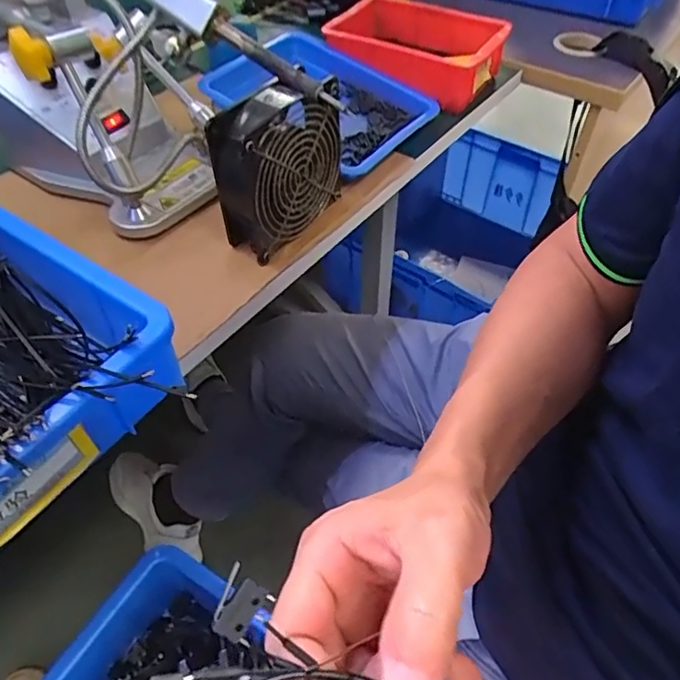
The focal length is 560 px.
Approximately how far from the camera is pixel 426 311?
1.08m

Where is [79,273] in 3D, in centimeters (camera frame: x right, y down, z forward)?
(-16.9, -4.3, 36.1)

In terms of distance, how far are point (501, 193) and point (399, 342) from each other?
873 millimetres

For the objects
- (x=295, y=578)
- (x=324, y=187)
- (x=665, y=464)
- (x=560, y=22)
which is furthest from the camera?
(x=560, y=22)

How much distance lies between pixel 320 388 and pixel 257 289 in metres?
0.26

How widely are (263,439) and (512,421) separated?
530 millimetres

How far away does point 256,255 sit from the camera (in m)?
0.48

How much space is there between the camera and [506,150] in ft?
4.33

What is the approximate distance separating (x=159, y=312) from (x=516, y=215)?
120.3cm

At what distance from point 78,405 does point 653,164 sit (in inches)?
13.30

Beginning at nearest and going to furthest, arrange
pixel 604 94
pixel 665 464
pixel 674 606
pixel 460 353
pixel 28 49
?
pixel 665 464
pixel 674 606
pixel 28 49
pixel 460 353
pixel 604 94

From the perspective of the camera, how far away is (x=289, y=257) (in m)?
0.48

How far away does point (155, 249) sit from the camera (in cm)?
49.6

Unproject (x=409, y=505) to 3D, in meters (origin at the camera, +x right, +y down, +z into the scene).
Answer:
(0.030, 0.071, 0.237)

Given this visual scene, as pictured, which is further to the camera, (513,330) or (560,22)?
(560,22)

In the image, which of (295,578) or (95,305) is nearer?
(295,578)

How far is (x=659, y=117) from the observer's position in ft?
1.03

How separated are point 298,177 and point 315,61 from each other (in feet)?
1.10

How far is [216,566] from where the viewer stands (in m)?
0.98

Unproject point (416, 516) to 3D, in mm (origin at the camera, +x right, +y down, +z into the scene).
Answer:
(31, 73, 229)

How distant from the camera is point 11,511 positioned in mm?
308

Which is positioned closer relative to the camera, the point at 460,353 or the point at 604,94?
the point at 460,353

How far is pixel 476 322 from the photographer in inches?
23.86
